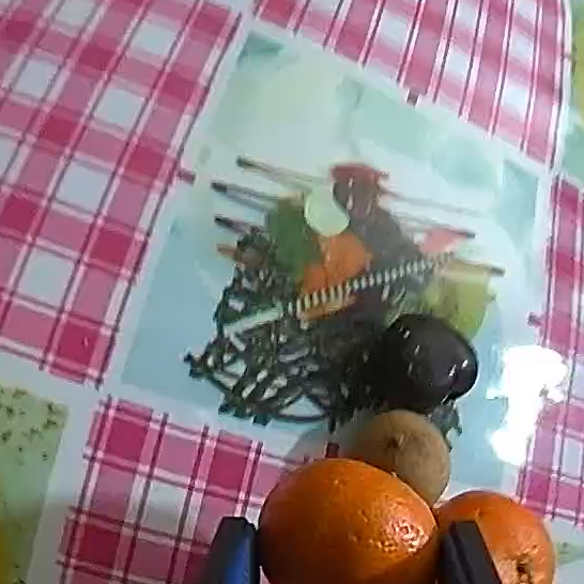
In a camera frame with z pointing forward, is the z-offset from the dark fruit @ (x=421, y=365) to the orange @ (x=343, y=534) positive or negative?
negative
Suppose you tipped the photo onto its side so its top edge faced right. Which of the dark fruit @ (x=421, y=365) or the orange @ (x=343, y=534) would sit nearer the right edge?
the dark fruit
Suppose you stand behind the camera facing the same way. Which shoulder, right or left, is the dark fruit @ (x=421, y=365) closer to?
right
